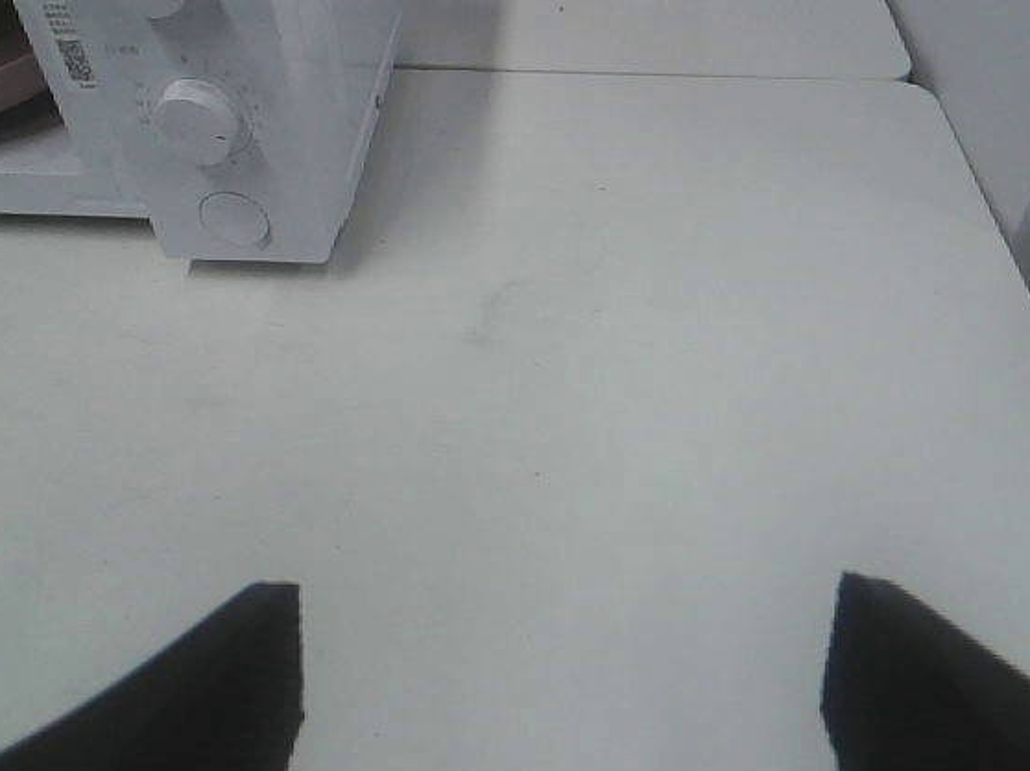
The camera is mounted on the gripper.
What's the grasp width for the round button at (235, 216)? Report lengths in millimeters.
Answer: Close to 36 millimeters.
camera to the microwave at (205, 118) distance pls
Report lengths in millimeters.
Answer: I'd say 432 millimeters.
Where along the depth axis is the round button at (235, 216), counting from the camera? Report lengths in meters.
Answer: Its depth is about 0.493 meters.
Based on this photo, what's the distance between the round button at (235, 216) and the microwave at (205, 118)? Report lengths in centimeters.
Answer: Close to 6.9 centimeters.
